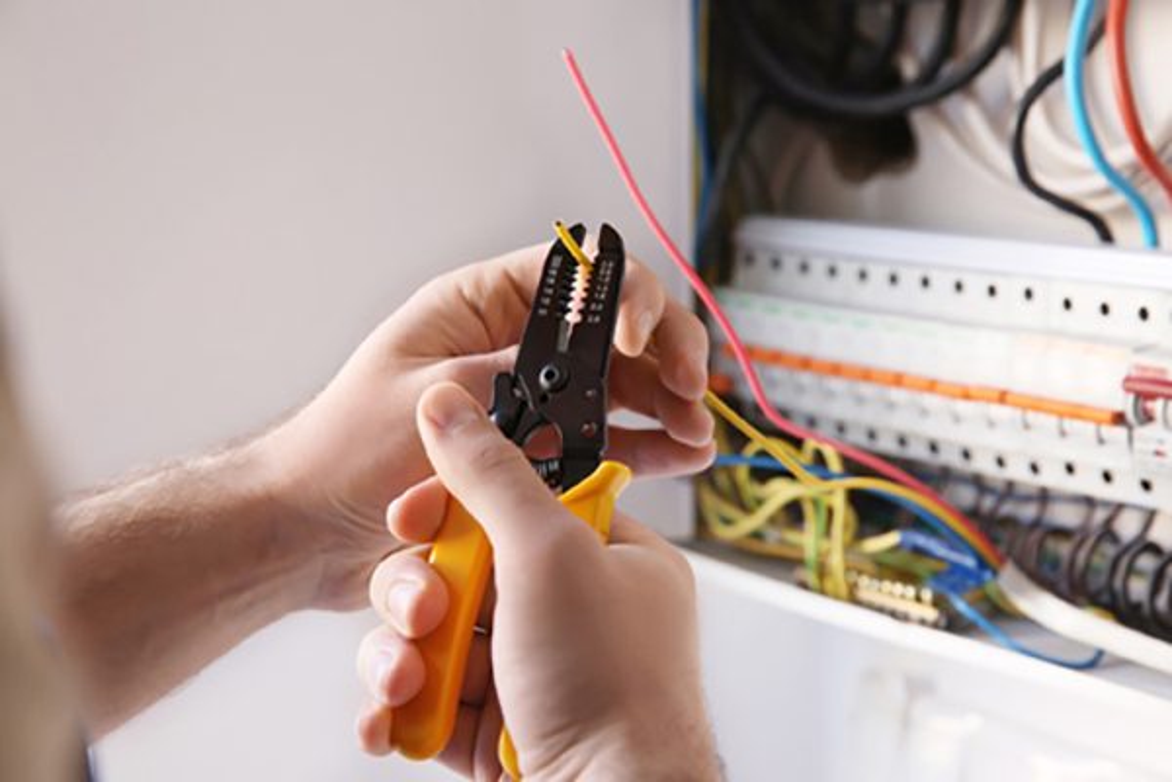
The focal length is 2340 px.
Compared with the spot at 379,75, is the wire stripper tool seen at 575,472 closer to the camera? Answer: yes
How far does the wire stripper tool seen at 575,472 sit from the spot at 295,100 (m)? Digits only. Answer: 0.213
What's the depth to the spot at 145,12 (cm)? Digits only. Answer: 78.8
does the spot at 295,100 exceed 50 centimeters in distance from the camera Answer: yes
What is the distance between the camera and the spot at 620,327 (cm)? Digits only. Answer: 72.4
